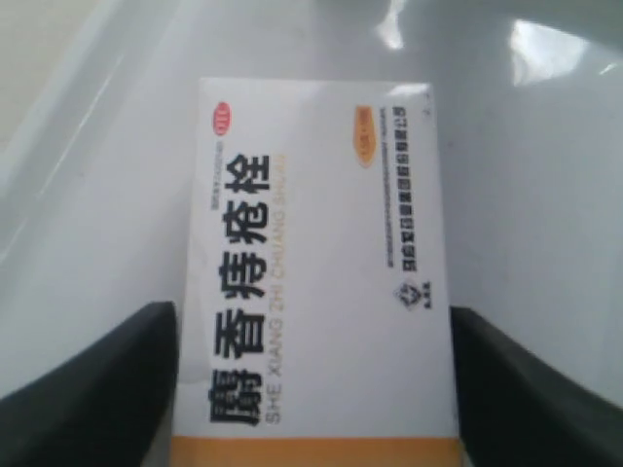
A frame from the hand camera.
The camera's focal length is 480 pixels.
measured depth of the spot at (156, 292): 13cm
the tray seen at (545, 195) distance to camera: 15cm
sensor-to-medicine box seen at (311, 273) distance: 10cm
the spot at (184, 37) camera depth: 16cm
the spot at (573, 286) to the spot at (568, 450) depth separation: 7cm
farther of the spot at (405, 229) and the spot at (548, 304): the spot at (548, 304)
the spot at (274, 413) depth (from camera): 9cm
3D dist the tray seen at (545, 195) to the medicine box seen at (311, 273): 9cm
